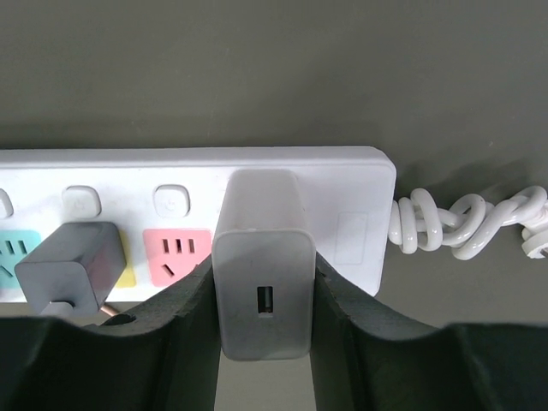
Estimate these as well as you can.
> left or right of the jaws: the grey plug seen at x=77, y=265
The grey plug seen at x=77, y=265? left.
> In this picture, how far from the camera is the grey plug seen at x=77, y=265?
Around 0.129 m.
